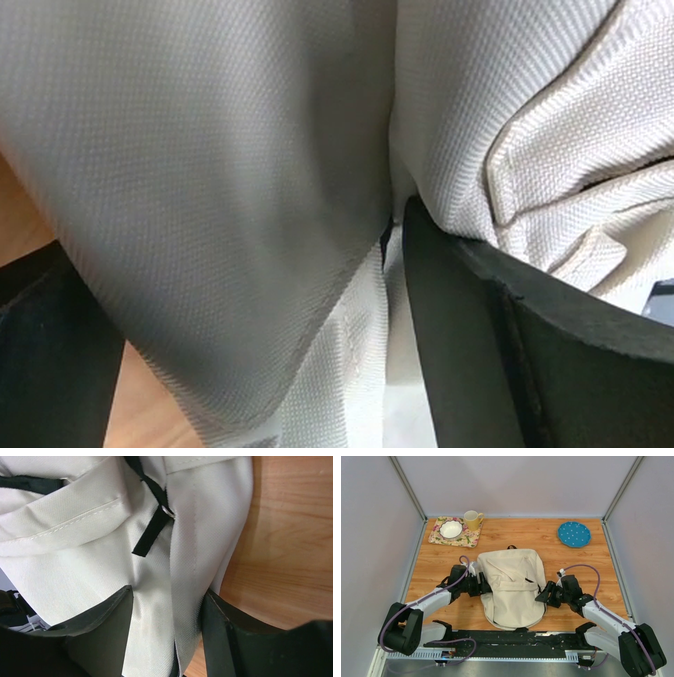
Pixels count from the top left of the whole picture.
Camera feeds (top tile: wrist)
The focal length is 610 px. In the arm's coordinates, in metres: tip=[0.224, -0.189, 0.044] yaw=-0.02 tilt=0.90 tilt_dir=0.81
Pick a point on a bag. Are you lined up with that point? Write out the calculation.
Bag: at (205, 51)
Where the gripper would land if lowered straight down: (271, 209)
Offset right in the image ≈ -0.036 m
Offset up in the image ≈ 0.044 m
Image right, in the arm's axes = (cos(yaw), sin(yaw)) = (cos(-0.02), sin(-0.02)) = (1.000, -0.020)
Image up, in the arm's axes = (-sin(yaw), cos(yaw)) = (0.020, 1.000)
Move = offset right × image right + offset up × image up = -0.036 × (1.000, -0.020) + 0.044 × (0.020, 1.000) = (-0.035, 0.045) m
Goal = tip + move = (0.224, -0.189) + (-0.035, 0.045) = (0.189, -0.144) m
Distance to move = √((-0.035)² + 0.045²) = 0.057 m
Lined up (within 0.02 m)? 0.057 ≥ 0.02, so no
